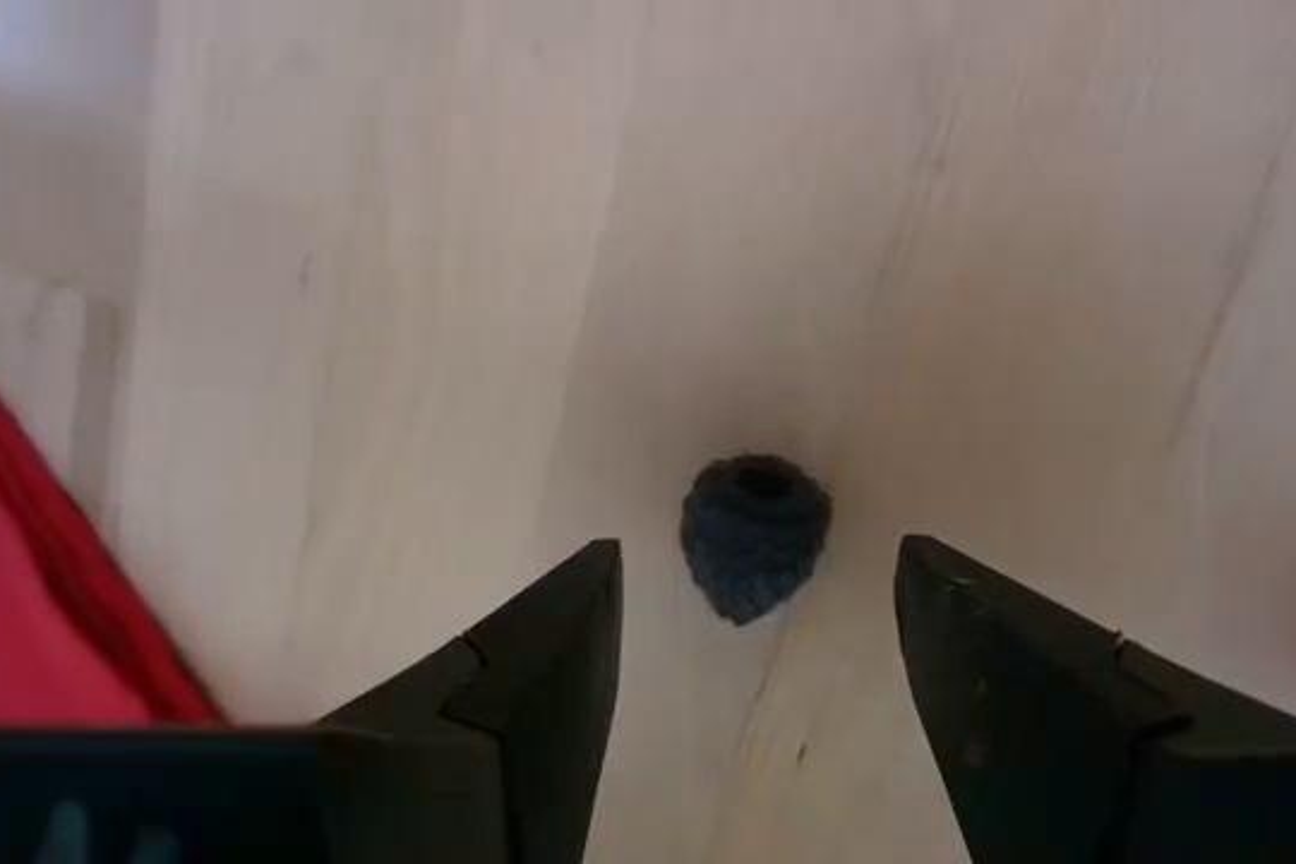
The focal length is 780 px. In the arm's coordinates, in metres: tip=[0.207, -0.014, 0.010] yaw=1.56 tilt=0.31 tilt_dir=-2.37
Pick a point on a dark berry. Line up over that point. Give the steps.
Dark berry: pixel (752, 534)
Spot straight below the gripper: (747, 562)
Gap right in the image ≈ 0.001 m
Gap up in the image ≈ 0.004 m
Image right, in the arm's axes = (cos(yaw), sin(yaw)) = (cos(1.56), sin(1.56)) = (0.011, 1.000)
Image up, in the arm's axes = (-sin(yaw), cos(yaw)) = (-1.000, 0.011)
Move = gap right * image right + gap up * image up = 0.001 * (0.011, 1.000) + 0.004 * (-1.000, 0.011) = (-0.004, 0.001) m
Target = tip + move = (0.207, -0.014) + (-0.004, 0.001) = (0.203, -0.013) m
Distance to move = sqrt((-0.004)^2 + 0.001^2) = 0.004 m
Lined up already (within 0.02 m)? 0.004 < 0.02, so yes
